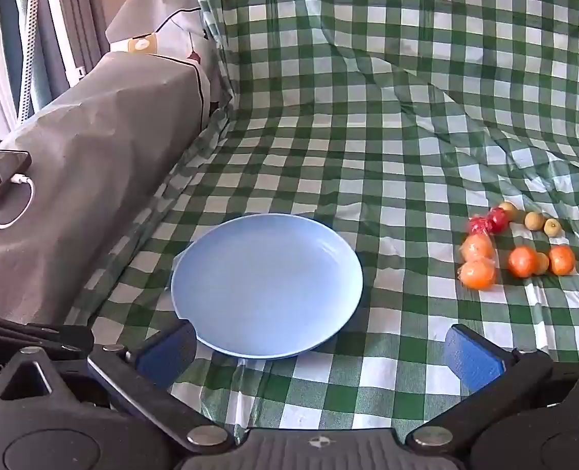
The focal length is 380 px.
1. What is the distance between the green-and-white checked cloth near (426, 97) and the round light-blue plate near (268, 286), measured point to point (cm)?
Straight line: 42.6 centimetres.
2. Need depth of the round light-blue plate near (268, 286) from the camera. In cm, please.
Around 40.2 centimetres.
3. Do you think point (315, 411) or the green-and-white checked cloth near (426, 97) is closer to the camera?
Closer: point (315, 411)
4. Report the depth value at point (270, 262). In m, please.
Roughly 0.426 metres from the viewpoint.
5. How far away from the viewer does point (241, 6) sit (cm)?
I'd say 63.2 centimetres.
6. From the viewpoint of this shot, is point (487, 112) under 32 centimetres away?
no
